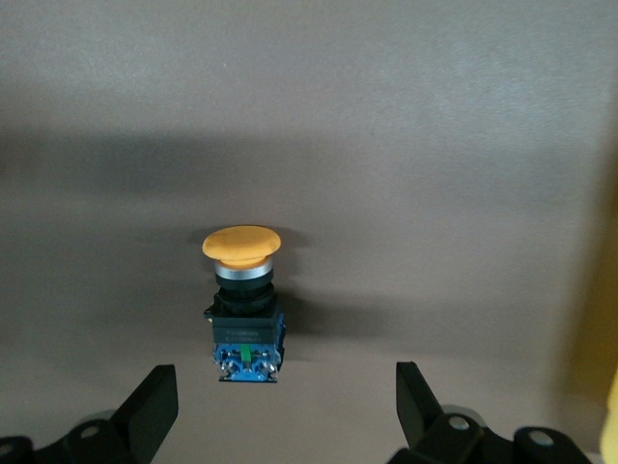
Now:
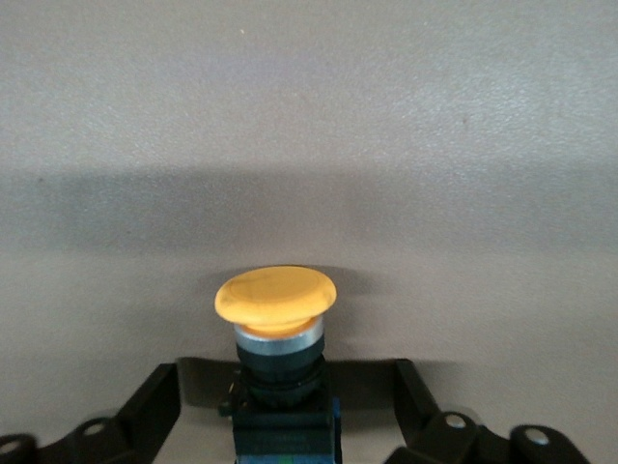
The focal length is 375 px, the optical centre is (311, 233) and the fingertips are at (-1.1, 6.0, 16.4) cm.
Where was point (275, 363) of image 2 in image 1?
[239, 285]
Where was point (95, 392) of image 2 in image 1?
[119, 307]
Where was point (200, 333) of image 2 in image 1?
[193, 270]
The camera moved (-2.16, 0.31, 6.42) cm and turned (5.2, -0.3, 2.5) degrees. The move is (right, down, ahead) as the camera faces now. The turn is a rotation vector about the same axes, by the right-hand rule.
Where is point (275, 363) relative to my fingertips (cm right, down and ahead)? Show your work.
Same point in image 1: (239, 285)
Lens distortion: small
Corrected for the turn = (239, 285) rotated by (-5.2, 0.3, -2.5) degrees = (243, 323)
Disparity in y = 323 - 363 = -40 px
Pixels from centre = 323 - 233 = 90 px
Depth = (focal length * move down - pixels from centre * move ahead) / disparity = (375 * 0.31 - 90 * 6.42) / (-40) = (116.25 - 577.8) / (-40) = -461.55 / (-40) = 11.5 cm
Right of the camera = (x - centre x) * depth / focal length = (275 - 311) * 11.5 / 375 = -1.1 cm
Down from the camera = (y - centre y) * depth / focal length = (363 - 233) * 11.5 / 375 = 4.0 cm
From the fingertips = (right, down, depth) - fingertips = (-1.1, 4.0, 11.5) - (-1.1, 6.0, 16.4) = (0.0, -2.0, -4.9) cm
Would the fingertips close on that exact spot? no
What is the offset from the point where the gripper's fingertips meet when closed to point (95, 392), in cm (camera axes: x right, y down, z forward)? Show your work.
Same point in image 1: (119, 307)
Lens distortion: small
Corrected for the turn = (119, 307) rotated by (-5.2, 0.3, -2.5) degrees = (121, 351)
Disparity in y = 351 - 392 = -41 px
Pixels from centre = 351 - 233 = 118 px
Depth = (focal length * move down - pixels from centre * move ahead) / disparity = (375 * 0.31 - 118 * 6.42) / (-41) = (116.25 - 757.56) / (-41) = -641.31 / (-41) = 15.6 cm
Right of the camera: about -9.1 cm
Down from the camera: about 6.8 cm
From the fingertips = (right, down, depth) - fingertips = (-9.1, 6.8, 15.6) - (-1.1, 6.0, 16.4) = (-8.0, 0.8, -0.8) cm
Would the fingertips close on that exact spot? no
